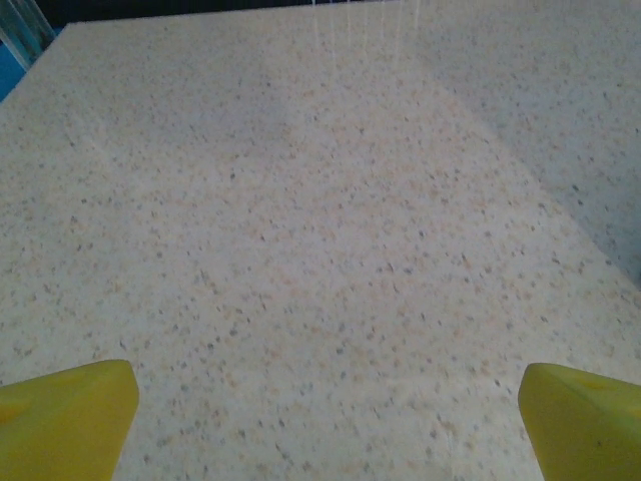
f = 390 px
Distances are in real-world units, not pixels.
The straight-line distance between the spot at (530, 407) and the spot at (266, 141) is 0.234 metres.
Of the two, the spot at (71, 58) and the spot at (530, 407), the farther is the spot at (71, 58).
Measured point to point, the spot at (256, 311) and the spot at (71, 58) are 0.351 metres apart.
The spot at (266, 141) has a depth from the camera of 0.277 metres.
